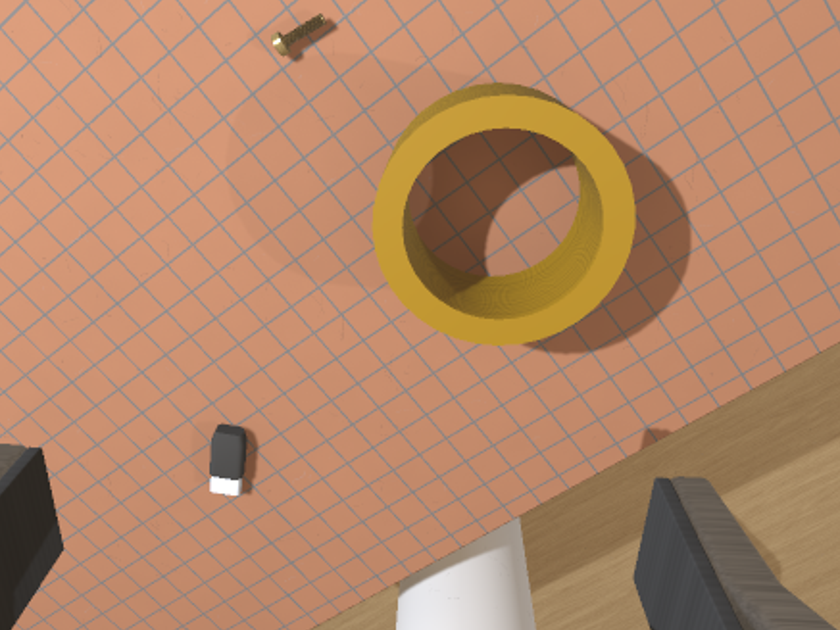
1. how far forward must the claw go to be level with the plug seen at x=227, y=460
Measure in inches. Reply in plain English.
The gripper's remaining advance to be level with the plug seen at x=227, y=460 is 7.6 in.
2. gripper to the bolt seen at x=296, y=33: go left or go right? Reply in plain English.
The bolt seen at x=296, y=33 lies to the gripper's left.
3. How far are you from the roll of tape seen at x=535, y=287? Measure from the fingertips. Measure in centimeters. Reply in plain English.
Distance from the claw tips to the roll of tape seen at x=535, y=287 is estimated at 19.5 cm.
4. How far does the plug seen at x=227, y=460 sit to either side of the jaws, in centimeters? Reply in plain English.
In the left-right direction, the plug seen at x=227, y=460 is displaced from the claw by 8.9 cm left.
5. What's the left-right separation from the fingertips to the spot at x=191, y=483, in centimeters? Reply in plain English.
The lateral shift required before the jaws line up with the spot at x=191, y=483 is 11.5 cm left.
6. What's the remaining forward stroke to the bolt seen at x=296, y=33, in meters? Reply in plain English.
Along where the gripper points, the separation between its tips and the bolt seen at x=296, y=33 is 0.204 m.
